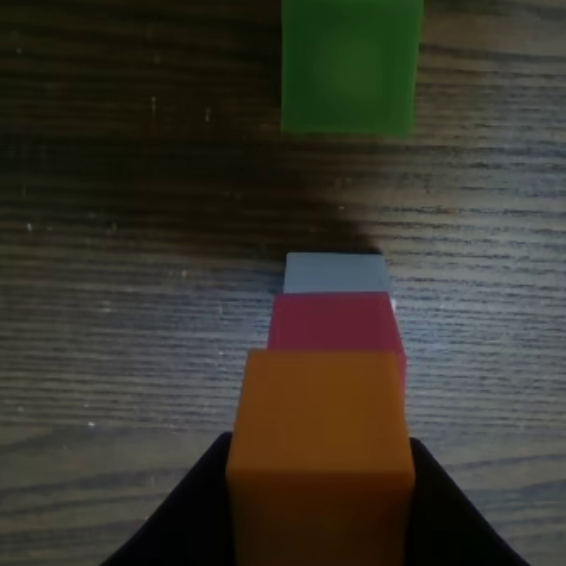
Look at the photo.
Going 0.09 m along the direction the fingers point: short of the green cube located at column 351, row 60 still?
No
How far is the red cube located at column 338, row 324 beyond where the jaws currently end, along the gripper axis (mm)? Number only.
28
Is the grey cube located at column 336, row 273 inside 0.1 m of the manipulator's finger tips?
Yes
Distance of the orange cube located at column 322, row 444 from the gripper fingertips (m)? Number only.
0.022
